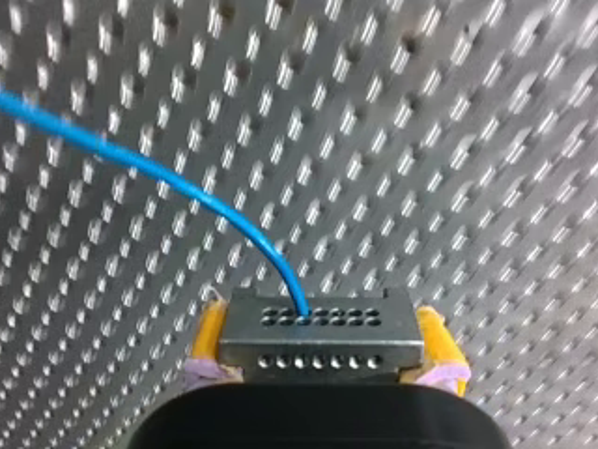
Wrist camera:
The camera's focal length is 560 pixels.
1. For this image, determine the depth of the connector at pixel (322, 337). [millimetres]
Approximately 112 millimetres
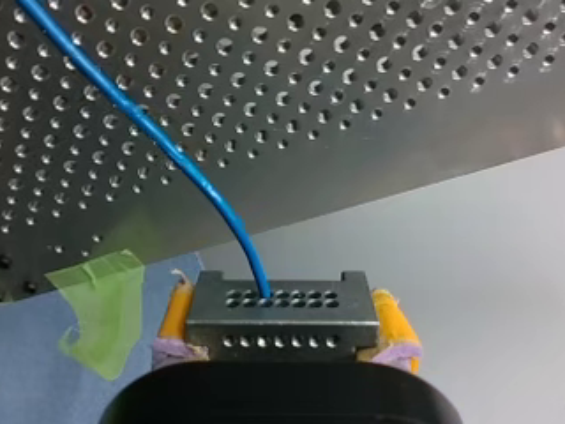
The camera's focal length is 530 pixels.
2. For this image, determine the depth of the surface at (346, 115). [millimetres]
Approximately 323 millimetres
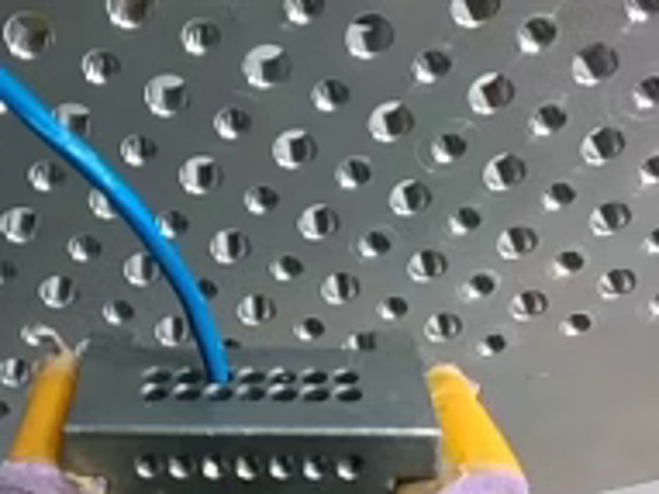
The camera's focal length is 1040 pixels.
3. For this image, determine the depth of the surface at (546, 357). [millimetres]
Approximately 258 millimetres
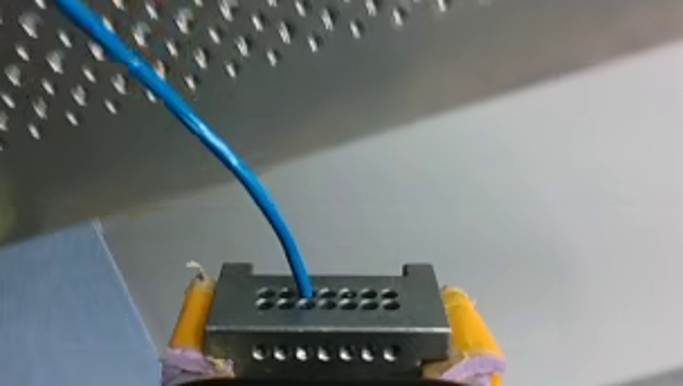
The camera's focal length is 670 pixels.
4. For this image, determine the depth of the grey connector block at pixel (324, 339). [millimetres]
Approximately 111 millimetres
